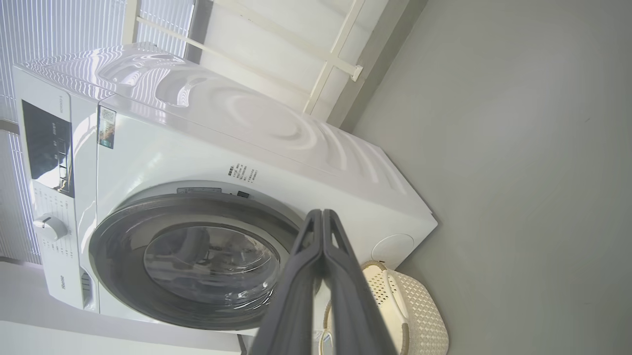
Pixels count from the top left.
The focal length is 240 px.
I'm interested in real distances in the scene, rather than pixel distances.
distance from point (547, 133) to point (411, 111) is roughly 48.8 centimetres
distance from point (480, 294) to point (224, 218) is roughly 51.0 centimetres
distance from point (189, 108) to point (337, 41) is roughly 96.3 centimetres
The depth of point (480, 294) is 46.4 centimetres.
